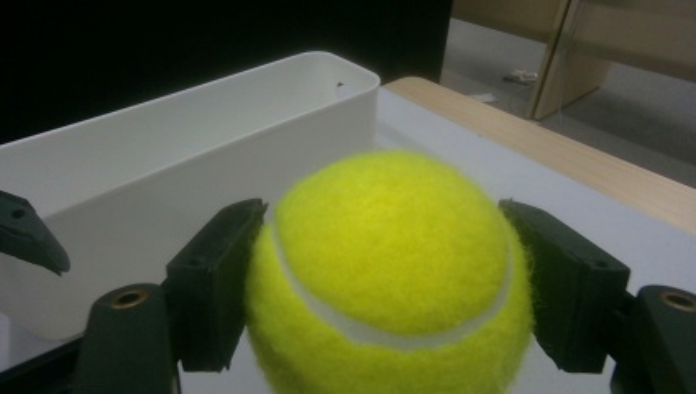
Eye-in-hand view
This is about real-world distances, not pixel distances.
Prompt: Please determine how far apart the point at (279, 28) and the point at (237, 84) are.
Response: 101 centimetres

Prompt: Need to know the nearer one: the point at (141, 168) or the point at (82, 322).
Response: the point at (82, 322)

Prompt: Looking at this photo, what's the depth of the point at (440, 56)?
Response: 132 centimetres

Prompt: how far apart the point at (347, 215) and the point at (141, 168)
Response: 27 centimetres

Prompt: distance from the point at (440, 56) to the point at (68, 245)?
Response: 135 centimetres

